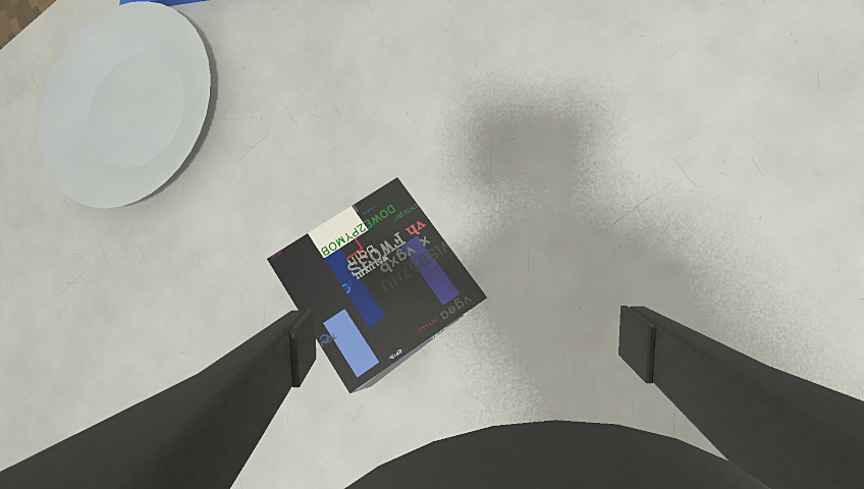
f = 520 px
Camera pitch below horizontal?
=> 72 degrees
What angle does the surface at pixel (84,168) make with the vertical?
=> 66 degrees
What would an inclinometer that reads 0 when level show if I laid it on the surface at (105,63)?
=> 22 degrees
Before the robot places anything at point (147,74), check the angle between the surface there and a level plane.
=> 0 degrees
